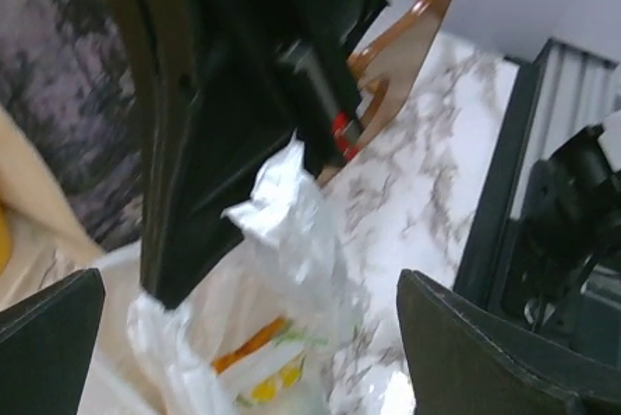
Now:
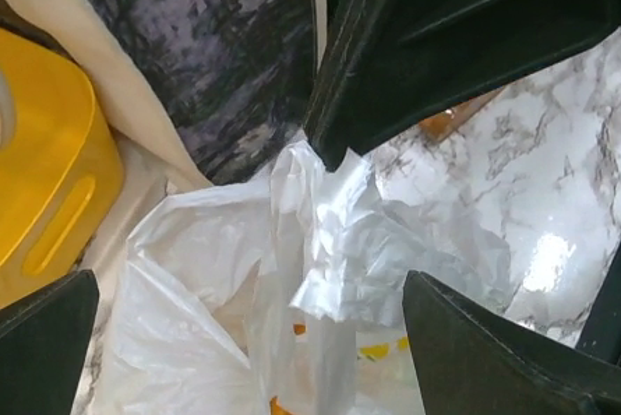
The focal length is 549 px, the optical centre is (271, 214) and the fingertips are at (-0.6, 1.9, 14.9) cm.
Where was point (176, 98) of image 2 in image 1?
[65, 170]
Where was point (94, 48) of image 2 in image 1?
out of view
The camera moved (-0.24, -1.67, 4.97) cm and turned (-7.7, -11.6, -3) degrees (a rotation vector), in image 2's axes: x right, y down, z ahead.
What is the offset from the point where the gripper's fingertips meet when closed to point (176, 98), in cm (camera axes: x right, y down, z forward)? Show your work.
Same point in image 1: (65, 170)
Lens distortion: small, but the shift is too small to rely on once the turn is undone
Depth by eye ≈ 36.2 cm
Right of the camera = (x - centre x) · depth / focal length = (176 - 271) · 36.2 / 549 = -6.3 cm
Down from the camera = (y - centre y) · depth / focal length = (98 - 214) · 36.2 / 549 = -7.6 cm
From the fingertips = (right, down, depth) - fingertips = (-6.3, -7.6, 36.2) - (-0.6, 1.9, 14.9) = (-5.7, -9.5, 21.3) cm
Between the fingers? no
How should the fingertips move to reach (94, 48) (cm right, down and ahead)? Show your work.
Same point in image 1: out of view, so can't triangulate
Depth by eye ≈ 32.8 cm
Right of the camera = (x - centre x) · depth / focal length = (94 - 271) · 32.8 / 549 = -10.6 cm
Down from the camera = (y - centre y) · depth / focal length = (48 - 214) · 32.8 / 549 = -9.9 cm
From the fingertips = (right, down, depth) - fingertips = (-10.6, -9.9, 32.8) - (-0.6, 1.9, 14.9) = (-10.0, -11.8, 17.9) cm
Between the fingers? no
